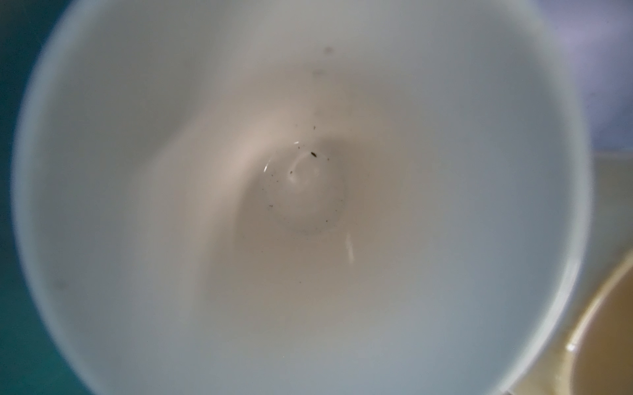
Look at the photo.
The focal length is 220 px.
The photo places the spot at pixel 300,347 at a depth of 3.8 inches.
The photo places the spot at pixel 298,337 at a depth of 4.0 inches.
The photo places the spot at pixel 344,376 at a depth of 3.0 inches.
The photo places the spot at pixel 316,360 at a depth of 3.1 inches.
